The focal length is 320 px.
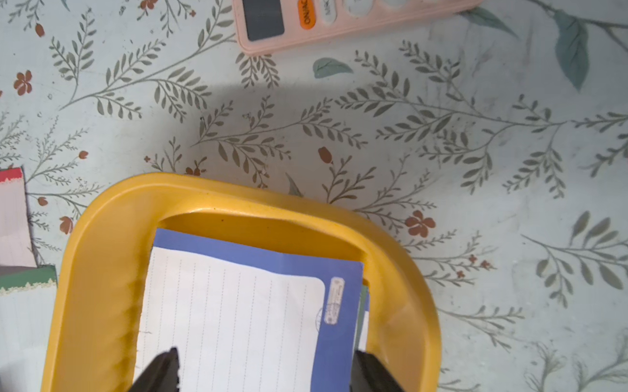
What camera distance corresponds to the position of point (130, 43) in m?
0.201

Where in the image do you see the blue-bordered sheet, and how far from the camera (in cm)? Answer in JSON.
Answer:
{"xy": [235, 303], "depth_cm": 18.3}

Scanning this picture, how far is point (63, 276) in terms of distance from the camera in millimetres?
137

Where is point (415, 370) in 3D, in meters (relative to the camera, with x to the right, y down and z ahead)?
(0.039, 0.064, 0.137)

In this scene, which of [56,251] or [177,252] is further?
[56,251]

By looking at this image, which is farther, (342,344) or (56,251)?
(56,251)

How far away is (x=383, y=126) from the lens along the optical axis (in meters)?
0.196

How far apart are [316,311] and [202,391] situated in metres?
0.084

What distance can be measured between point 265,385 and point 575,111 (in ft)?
0.717

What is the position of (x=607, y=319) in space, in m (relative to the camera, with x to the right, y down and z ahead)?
(0.151, 0.060, 0.195)

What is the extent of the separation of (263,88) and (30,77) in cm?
17.2

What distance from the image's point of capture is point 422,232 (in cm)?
19.7

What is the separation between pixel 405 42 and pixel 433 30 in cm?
1.6

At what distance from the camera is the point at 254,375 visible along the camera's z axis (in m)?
0.186

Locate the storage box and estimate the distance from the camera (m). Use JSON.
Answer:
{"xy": [100, 253], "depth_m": 0.151}

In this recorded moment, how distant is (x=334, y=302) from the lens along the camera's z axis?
0.182m

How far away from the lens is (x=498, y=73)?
19.3cm

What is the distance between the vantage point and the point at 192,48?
20.0cm
